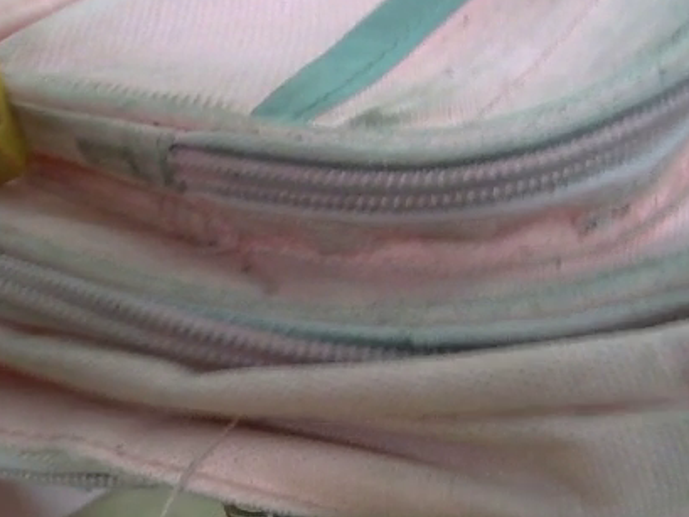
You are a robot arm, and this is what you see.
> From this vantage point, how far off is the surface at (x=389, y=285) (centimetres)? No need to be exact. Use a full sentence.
The surface at (x=389, y=285) appears at a camera distance of 10 cm.
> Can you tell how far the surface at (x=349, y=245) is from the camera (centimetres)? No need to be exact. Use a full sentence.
In camera coordinates, the surface at (x=349, y=245) has a depth of 10 cm.
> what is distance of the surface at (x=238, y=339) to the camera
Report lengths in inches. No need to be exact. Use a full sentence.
From the viewpoint of this photo, the surface at (x=238, y=339) is 4 in away.
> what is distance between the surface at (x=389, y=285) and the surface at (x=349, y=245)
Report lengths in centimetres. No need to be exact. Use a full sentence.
The Euclidean distance from the surface at (x=389, y=285) to the surface at (x=349, y=245) measures 1 cm.
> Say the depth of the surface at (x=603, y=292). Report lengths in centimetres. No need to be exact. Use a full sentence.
The depth of the surface at (x=603, y=292) is 10 cm.
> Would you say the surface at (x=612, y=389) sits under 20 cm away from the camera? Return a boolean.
true
